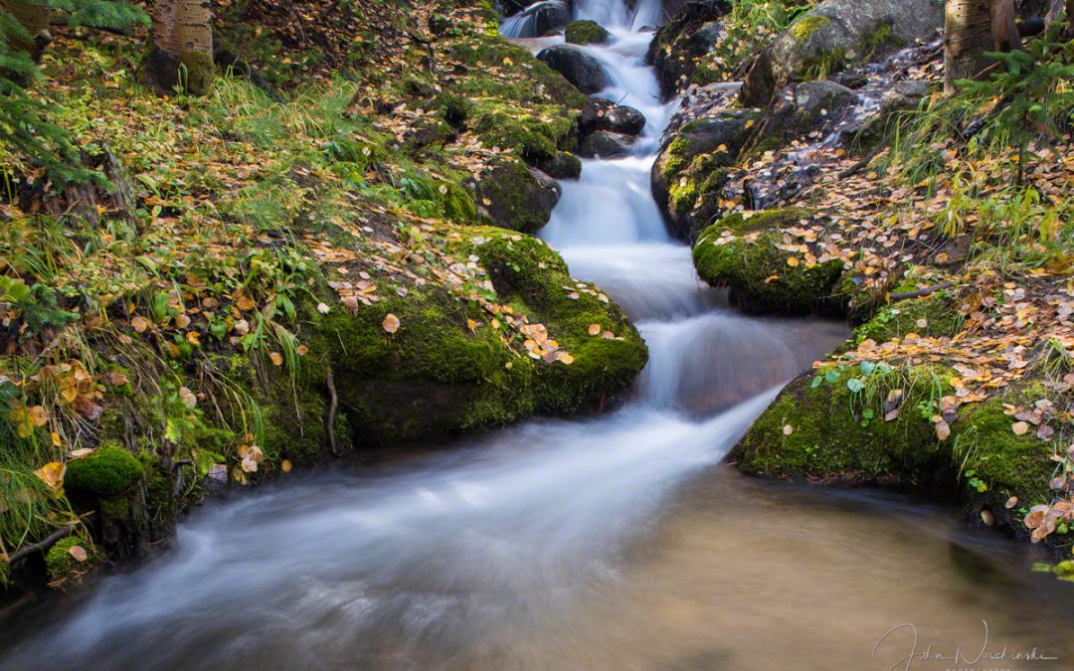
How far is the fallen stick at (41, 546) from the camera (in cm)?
288.3
